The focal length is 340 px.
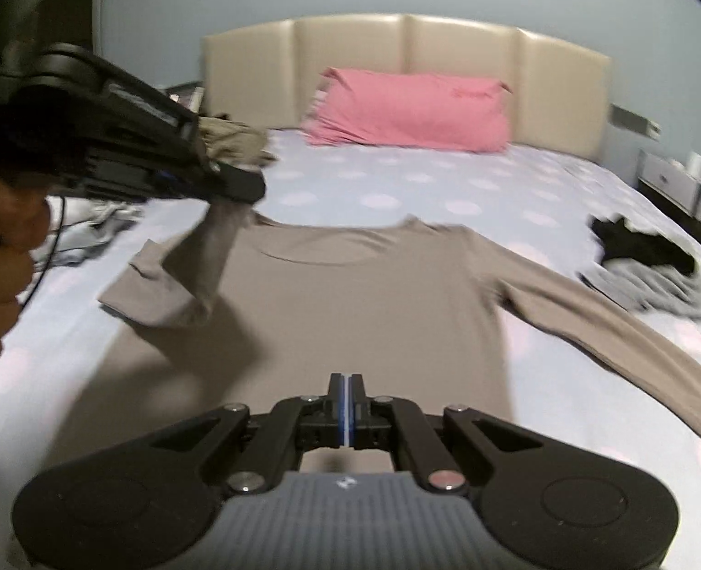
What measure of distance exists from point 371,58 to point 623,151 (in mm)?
1267

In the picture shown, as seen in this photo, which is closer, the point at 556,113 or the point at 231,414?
the point at 231,414

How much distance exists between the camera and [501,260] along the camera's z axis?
0.407 metres

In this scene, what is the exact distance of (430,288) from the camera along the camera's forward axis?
36.4 cm

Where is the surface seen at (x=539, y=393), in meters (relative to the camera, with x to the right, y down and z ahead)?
(0.154, 0.087, 0.237)

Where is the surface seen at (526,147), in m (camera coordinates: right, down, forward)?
(0.726, -0.577, 1.203)

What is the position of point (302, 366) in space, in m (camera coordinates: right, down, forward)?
(-0.040, 0.067, 0.274)

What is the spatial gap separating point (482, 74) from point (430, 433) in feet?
4.799

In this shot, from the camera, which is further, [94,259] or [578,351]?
[94,259]

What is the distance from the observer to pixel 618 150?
1.180m

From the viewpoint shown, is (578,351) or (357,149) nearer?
(578,351)

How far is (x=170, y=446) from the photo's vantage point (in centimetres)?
6.3

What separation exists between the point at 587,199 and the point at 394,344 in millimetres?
732

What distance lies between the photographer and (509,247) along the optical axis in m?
0.456

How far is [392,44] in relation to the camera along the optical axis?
44.23 inches

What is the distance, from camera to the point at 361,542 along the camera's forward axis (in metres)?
0.040

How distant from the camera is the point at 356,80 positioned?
1.109 metres

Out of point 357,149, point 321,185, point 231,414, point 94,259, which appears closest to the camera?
point 231,414

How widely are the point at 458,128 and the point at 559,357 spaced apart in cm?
99.4

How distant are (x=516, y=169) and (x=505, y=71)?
23.44 inches

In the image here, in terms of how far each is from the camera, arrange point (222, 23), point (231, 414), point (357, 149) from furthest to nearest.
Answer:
1. point (222, 23)
2. point (357, 149)
3. point (231, 414)

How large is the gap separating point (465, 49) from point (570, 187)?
29.71 inches

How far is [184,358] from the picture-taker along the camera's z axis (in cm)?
27.9
